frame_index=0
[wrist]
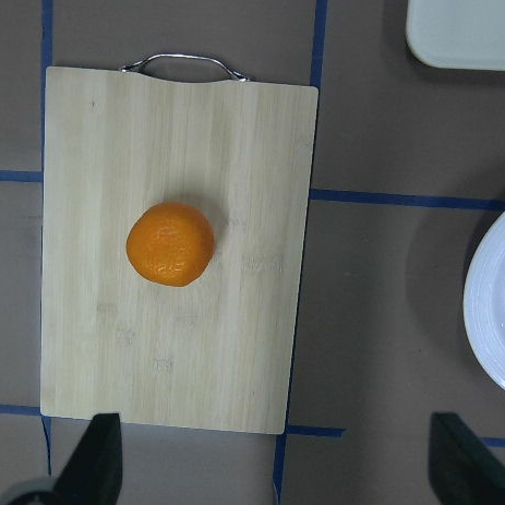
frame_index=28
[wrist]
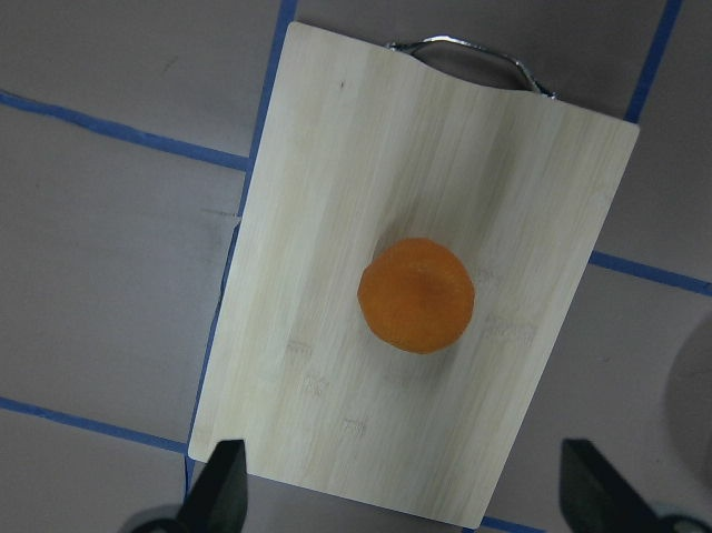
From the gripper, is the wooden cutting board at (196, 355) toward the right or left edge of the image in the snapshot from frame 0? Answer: left
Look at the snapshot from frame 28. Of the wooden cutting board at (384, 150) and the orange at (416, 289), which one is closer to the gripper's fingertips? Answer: orange
